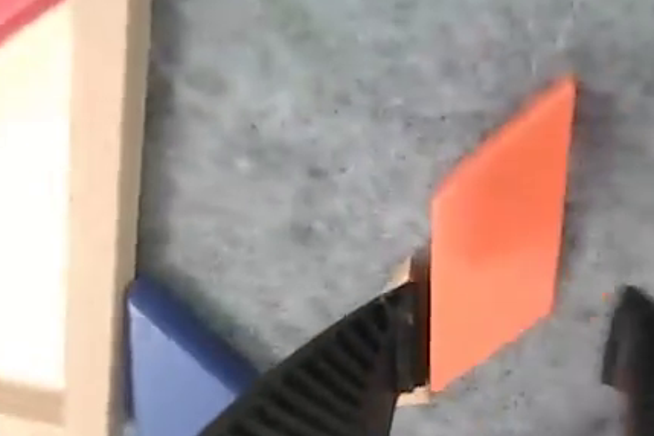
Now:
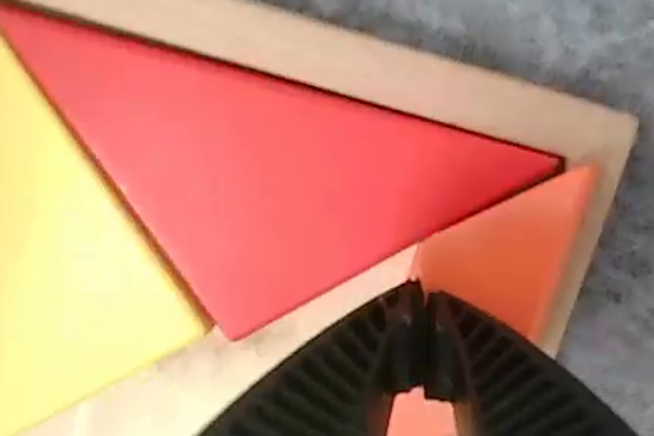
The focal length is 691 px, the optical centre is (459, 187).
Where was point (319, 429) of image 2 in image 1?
on the gripper
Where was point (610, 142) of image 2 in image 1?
out of view
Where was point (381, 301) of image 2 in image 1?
on the gripper
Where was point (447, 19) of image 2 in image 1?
out of view
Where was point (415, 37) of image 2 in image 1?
out of view
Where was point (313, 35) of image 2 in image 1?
out of view
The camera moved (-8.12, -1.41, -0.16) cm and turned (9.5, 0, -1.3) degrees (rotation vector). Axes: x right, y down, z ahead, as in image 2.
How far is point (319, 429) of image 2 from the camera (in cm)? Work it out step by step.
In image 1: it moves with the camera, so can't triangulate
Depth by eye ~ 9.1 cm
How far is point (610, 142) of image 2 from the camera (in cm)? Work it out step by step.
In image 1: out of view, so can't triangulate
Depth by eye ~ 11.9 cm
